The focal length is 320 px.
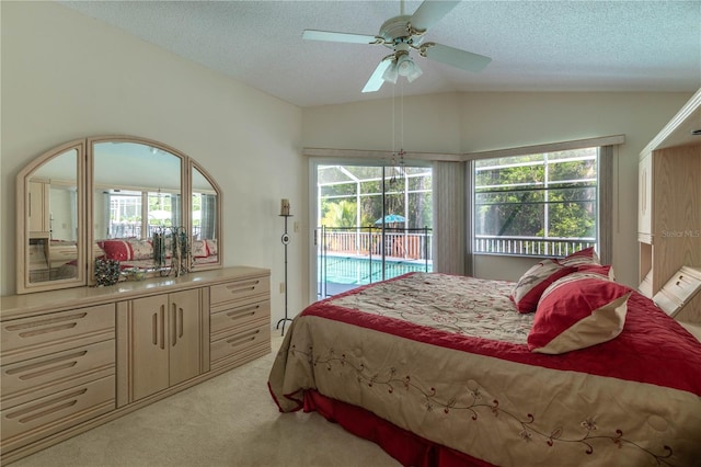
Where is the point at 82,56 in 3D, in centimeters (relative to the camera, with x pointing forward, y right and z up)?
(217, -184, 122)

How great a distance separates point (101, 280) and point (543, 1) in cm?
338

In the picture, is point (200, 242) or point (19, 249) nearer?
point (19, 249)

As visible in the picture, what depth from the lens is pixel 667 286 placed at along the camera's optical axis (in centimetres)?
247

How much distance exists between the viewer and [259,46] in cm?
263

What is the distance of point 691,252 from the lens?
2.46 m

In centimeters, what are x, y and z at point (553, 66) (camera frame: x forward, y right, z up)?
(284, 183, 150)

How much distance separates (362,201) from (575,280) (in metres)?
2.80

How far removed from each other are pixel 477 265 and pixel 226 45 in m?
3.57

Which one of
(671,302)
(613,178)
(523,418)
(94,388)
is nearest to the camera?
(523,418)

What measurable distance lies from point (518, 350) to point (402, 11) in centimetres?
206

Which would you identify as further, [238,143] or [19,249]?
[238,143]

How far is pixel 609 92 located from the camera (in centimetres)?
320

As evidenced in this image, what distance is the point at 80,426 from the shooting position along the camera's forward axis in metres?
1.76

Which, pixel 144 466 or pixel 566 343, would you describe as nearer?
pixel 566 343

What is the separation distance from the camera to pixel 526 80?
329 centimetres

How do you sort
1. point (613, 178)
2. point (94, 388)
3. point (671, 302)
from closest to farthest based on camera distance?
point (94, 388)
point (671, 302)
point (613, 178)

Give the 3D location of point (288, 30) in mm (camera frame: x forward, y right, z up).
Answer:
(2398, -471, 1546)

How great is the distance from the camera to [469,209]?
4.02 m

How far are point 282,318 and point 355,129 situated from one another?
248cm

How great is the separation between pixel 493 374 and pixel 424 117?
3.42 m

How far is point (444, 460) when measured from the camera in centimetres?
138

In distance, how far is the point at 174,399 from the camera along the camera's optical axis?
6.95ft
